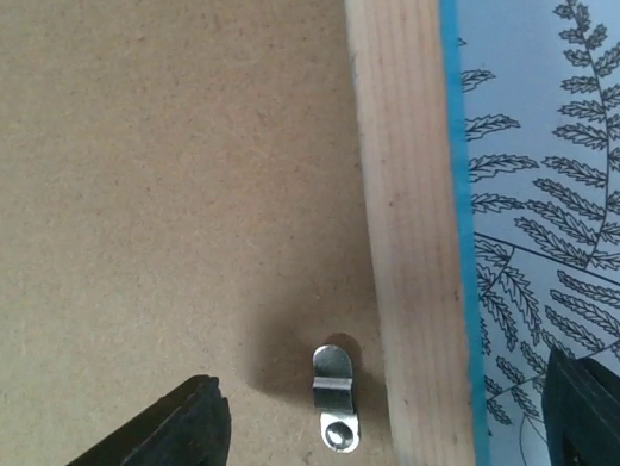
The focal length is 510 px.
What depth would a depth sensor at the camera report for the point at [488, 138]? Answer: Approximately 9.0cm
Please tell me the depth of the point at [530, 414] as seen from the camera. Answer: Approximately 9.7cm
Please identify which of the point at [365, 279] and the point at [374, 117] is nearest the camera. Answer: The point at [374, 117]
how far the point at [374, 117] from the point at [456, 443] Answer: Approximately 5.7cm
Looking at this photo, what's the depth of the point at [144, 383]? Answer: Approximately 13.4cm
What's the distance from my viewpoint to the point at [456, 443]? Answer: Approximately 8.7cm
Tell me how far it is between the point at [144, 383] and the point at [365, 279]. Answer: Approximately 6.6cm
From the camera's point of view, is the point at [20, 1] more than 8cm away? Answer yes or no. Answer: Yes
